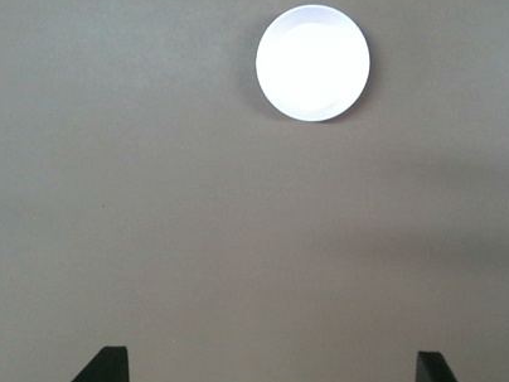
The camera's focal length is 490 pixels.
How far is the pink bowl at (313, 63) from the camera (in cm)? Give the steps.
Physical span ~ 12.5 cm
Opposite edges: (312, 5), (312, 121)
Span in the image = 121 - 5 = 116 px
Distance from the camera = focal length * physical span / span in the image = 490 * 12.5 / 116 = 52.8 cm
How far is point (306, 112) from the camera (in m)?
0.556
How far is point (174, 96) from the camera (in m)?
0.571
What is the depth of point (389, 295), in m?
0.606
